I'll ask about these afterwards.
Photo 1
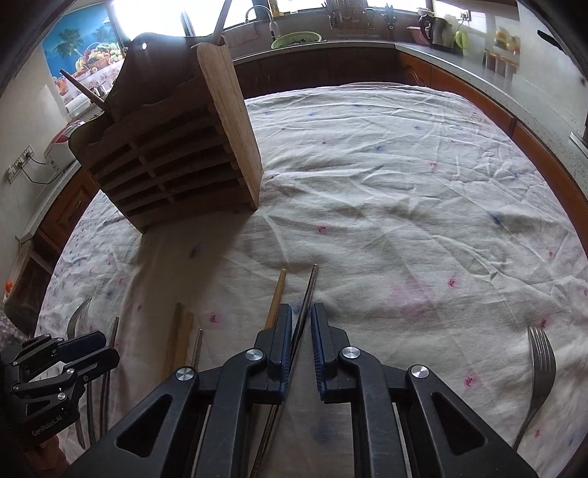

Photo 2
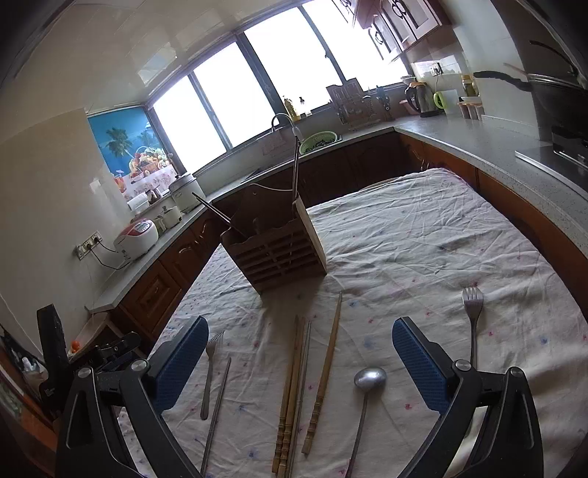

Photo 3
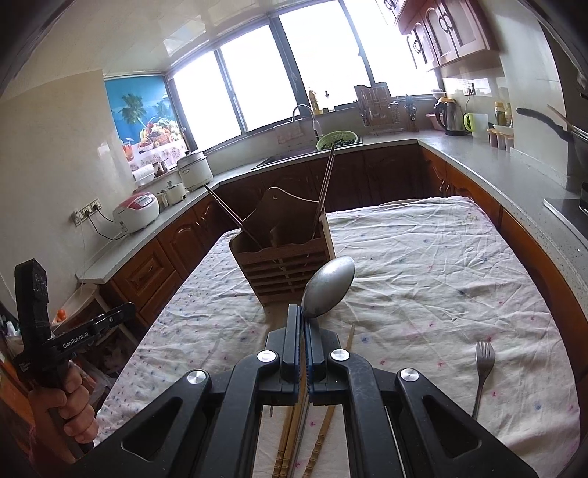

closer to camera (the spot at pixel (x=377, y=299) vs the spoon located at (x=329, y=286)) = the spoon located at (x=329, y=286)
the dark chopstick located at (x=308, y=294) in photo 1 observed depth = 5 inches
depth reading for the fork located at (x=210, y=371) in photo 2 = 12 inches
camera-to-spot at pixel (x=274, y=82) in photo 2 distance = 67 inches
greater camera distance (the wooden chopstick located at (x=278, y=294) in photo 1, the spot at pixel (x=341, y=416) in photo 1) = the wooden chopstick located at (x=278, y=294) in photo 1
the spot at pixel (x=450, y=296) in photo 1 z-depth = 4 inches
